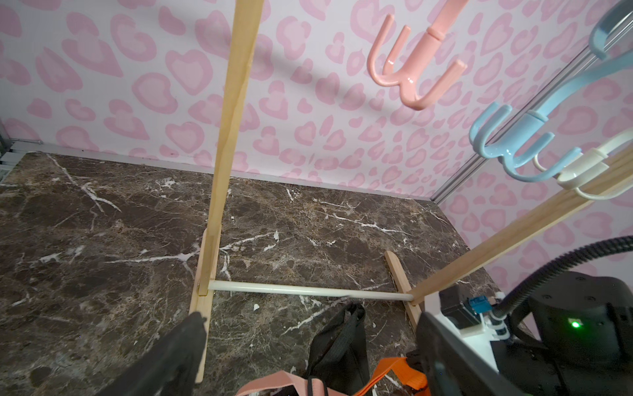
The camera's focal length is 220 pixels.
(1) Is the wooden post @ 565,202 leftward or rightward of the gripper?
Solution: right
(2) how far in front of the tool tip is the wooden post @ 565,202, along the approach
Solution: approximately 197 millimetres
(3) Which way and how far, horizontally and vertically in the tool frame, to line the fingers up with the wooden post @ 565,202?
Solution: right 341 millimetres and down 51 millimetres
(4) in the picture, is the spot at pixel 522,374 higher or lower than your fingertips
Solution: lower
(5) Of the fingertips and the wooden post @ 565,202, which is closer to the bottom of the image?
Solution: the fingertips
